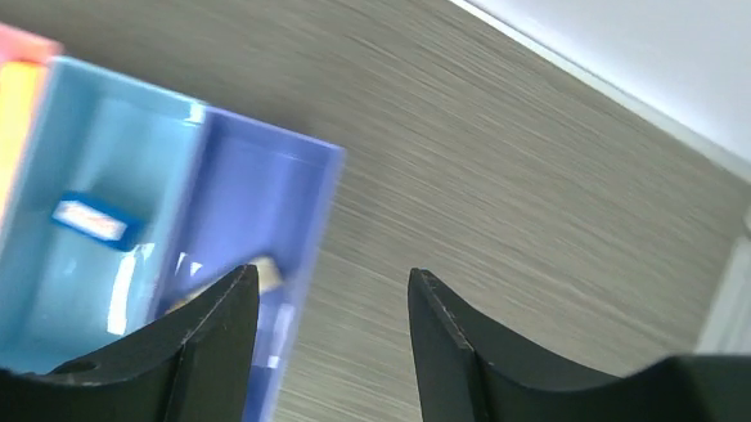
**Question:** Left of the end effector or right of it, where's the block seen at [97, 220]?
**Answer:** left

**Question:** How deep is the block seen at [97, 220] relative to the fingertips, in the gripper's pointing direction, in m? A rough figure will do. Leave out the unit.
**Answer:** 0.08

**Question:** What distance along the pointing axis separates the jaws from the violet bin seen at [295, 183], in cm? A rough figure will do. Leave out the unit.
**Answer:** 15

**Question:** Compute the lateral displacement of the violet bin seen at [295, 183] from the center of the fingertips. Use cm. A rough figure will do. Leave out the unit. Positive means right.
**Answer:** -3

